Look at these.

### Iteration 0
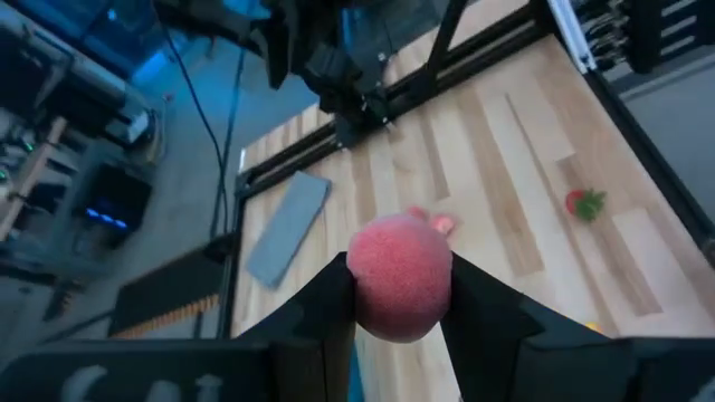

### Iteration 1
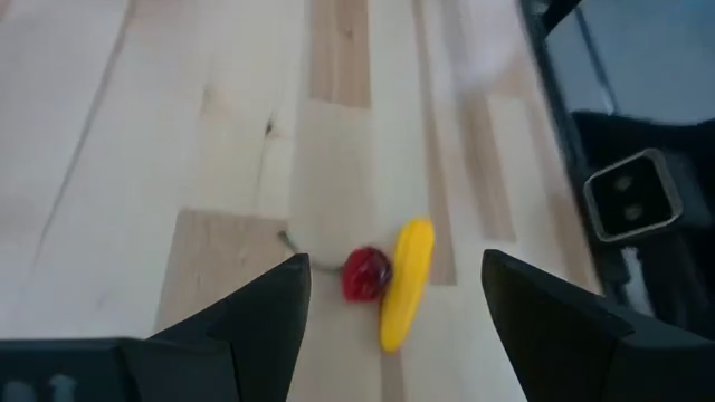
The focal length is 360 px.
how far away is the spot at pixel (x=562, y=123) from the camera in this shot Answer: I'd estimate 26.5 centimeters.
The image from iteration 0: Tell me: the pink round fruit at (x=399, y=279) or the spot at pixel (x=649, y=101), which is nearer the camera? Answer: The pink round fruit at (x=399, y=279), by the look of it.
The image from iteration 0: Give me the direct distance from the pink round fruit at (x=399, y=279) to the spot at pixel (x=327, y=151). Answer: It comes to 70.3 centimeters.
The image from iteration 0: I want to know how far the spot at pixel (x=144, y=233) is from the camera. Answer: Around 319.1 centimeters.
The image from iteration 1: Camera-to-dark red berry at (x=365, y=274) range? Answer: About 15.3 centimeters from the camera.
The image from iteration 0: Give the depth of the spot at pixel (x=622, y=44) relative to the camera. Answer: It's roughly 62.4 centimeters from the lens.
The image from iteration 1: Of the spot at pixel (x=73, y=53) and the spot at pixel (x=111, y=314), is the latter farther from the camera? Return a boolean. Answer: False
